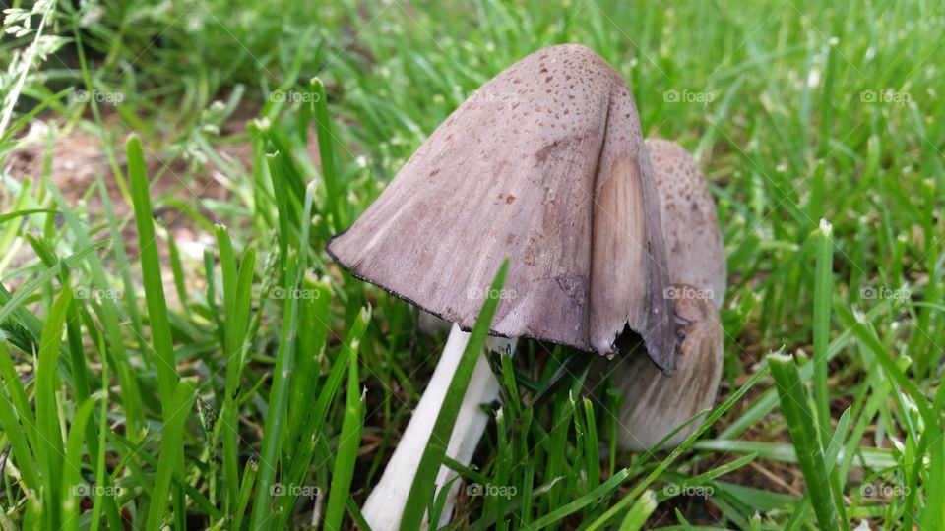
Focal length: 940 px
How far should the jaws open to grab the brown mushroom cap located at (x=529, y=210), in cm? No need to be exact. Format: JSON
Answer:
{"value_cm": 5}
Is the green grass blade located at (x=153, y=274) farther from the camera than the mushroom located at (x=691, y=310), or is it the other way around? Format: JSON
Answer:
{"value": "mushroom"}
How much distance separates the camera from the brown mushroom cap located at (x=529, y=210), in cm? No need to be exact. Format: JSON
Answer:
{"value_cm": 15}
